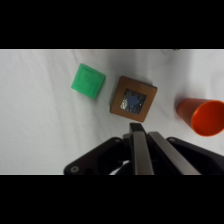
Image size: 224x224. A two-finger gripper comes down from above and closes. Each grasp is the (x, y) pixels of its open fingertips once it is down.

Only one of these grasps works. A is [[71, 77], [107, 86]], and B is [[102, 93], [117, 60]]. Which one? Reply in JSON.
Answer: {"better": "A", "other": "finger_hits_object"}

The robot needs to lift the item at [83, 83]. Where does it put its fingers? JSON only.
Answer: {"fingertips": [[74, 73], [105, 88]]}

